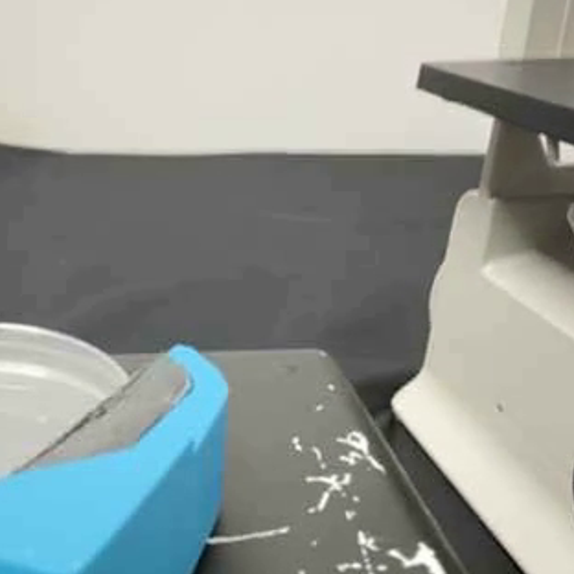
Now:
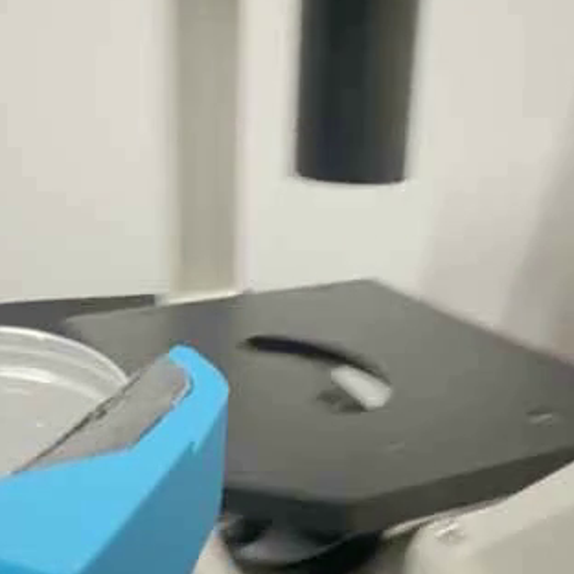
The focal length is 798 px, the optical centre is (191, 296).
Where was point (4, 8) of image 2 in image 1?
out of view
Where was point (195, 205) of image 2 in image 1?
out of view
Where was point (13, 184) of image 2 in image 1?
[248, 19]
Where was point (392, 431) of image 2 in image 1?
out of view
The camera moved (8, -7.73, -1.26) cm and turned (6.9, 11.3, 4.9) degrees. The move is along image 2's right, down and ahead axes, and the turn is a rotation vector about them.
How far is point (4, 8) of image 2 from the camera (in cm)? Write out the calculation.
In image 1: out of view, so can't triangulate
Depth by eye ≈ 101.2 cm
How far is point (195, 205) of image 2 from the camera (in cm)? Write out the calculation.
In image 1: out of view, so can't triangulate
Depth by eye ≈ 43.4 cm
